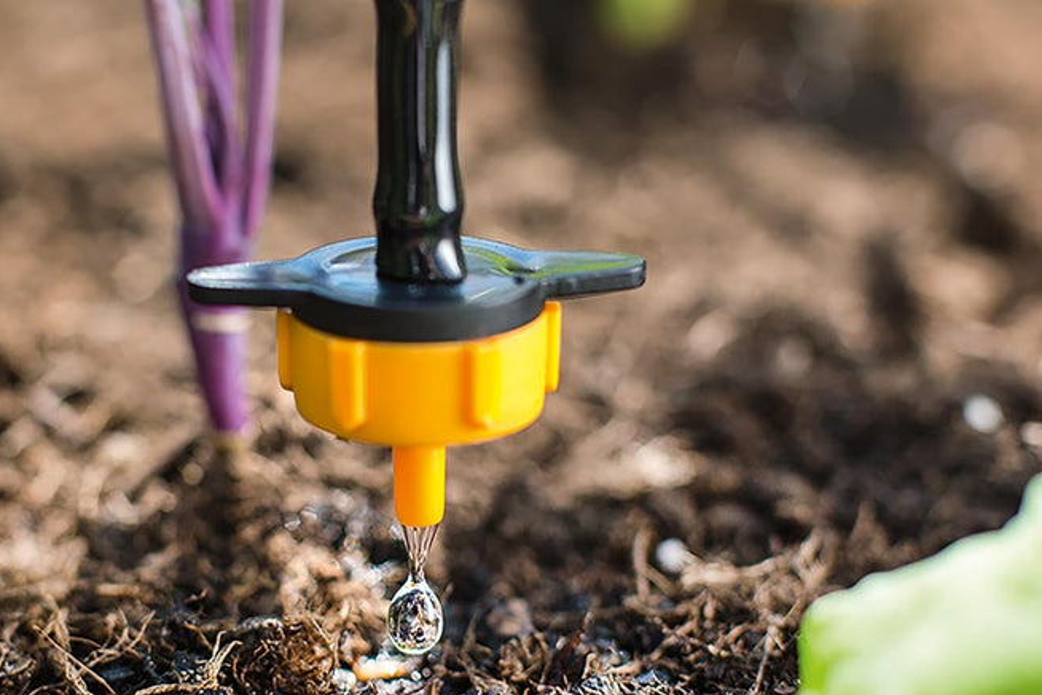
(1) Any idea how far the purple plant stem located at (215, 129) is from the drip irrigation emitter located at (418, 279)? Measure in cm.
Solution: 5.9 cm
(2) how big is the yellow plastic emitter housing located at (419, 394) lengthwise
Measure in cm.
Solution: 2.1 cm
